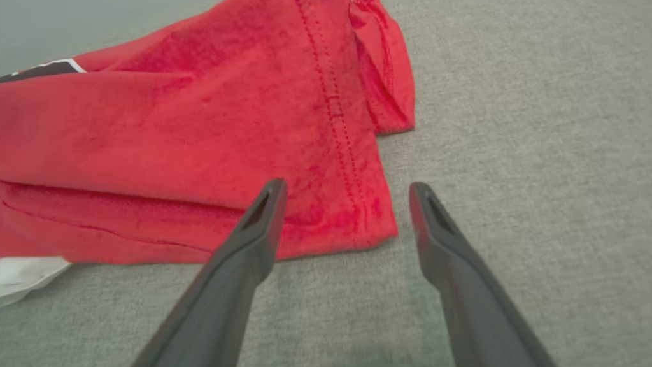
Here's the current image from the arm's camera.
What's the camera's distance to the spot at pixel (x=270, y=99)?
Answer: Estimated at 12.7 centimeters.
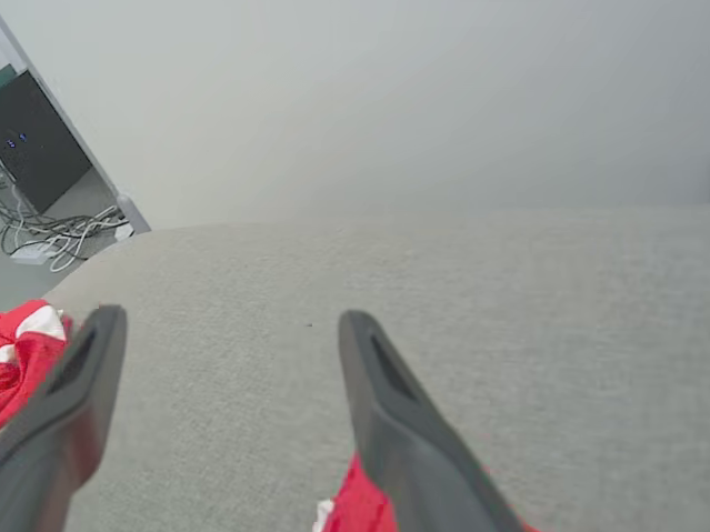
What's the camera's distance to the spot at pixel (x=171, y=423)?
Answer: Estimated at 30.8 centimeters.
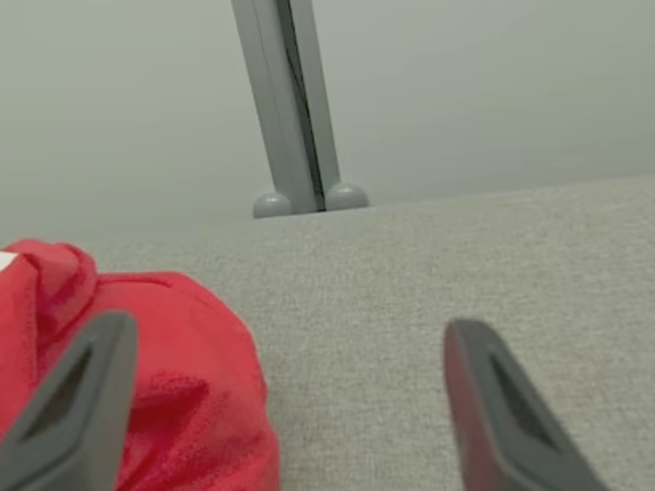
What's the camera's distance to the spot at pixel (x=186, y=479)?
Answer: Estimated at 22.4 centimeters.
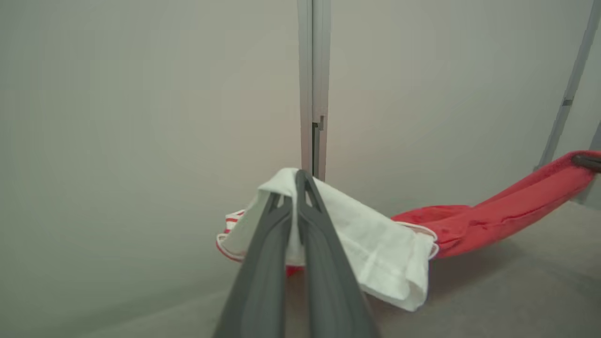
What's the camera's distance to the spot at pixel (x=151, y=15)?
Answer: Estimated at 29.4 centimeters.
